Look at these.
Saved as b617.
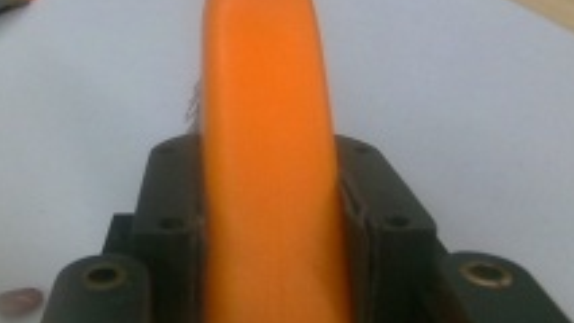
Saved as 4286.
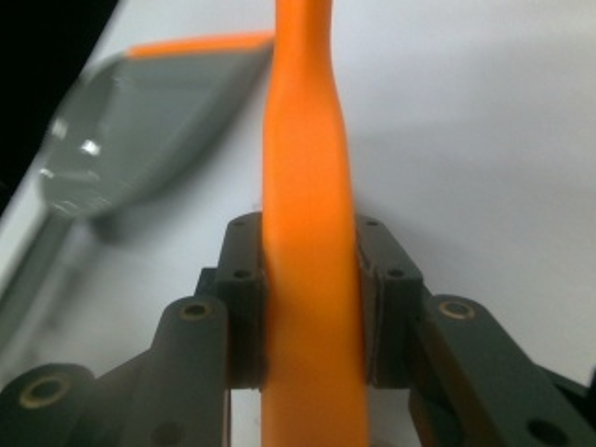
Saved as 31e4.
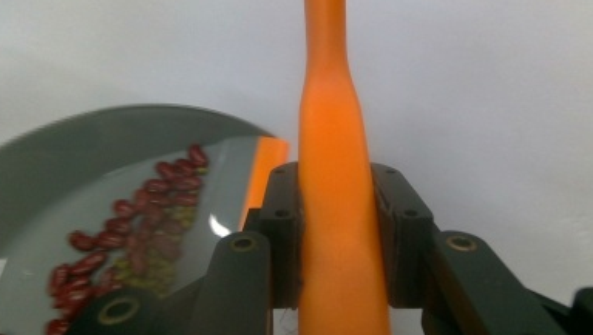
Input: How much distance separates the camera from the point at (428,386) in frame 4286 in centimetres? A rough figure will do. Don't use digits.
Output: seven centimetres
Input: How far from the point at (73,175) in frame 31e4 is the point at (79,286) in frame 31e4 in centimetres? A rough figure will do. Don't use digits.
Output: six centimetres
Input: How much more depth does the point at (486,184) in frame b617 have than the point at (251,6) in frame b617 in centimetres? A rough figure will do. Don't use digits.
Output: fourteen centimetres
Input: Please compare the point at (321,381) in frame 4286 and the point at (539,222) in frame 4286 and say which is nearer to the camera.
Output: the point at (321,381) in frame 4286
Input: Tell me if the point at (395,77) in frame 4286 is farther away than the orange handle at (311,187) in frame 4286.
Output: yes
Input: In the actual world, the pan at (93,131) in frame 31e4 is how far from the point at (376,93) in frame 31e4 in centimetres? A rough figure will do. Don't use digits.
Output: sixteen centimetres
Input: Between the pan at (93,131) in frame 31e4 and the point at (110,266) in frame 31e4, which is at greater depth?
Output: the pan at (93,131) in frame 31e4
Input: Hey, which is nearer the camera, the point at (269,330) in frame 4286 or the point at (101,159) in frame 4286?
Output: the point at (269,330) in frame 4286
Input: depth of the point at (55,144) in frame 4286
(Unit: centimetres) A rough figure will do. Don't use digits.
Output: thirty centimetres
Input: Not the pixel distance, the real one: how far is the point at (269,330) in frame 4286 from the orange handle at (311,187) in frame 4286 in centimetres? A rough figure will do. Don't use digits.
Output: three centimetres
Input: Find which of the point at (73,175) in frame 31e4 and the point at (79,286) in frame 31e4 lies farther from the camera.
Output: the point at (73,175) in frame 31e4
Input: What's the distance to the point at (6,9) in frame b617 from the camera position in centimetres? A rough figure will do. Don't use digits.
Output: twenty-six centimetres
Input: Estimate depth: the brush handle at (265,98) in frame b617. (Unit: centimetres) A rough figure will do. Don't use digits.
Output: eight centimetres
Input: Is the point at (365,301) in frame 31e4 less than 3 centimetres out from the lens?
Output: no
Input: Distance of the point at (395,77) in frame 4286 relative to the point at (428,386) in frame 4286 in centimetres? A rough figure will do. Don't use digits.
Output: fourteen centimetres
